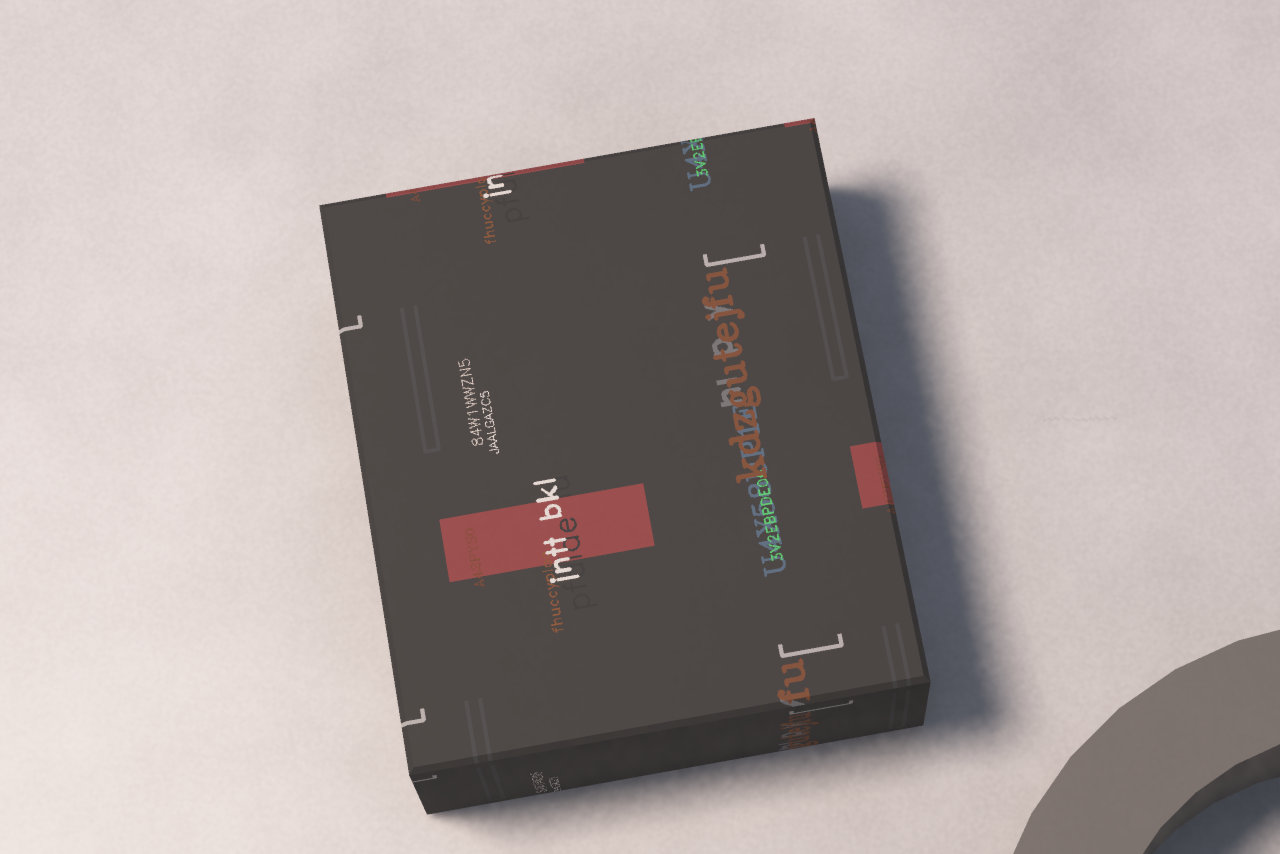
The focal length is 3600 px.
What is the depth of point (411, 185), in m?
0.53
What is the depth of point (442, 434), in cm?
48.5
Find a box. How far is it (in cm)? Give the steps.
Position in the image: (622, 467)
Edge pixels: (568, 161), (677, 769)
Size in the image = √((677 - 568)² + (769 - 161)²) = 618 px
Actual size ≈ 8.5 cm
Depth = focal length · actual size / size in the image = 3600 · 8.5 / 618 = 49.5 cm
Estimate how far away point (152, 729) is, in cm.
50.2
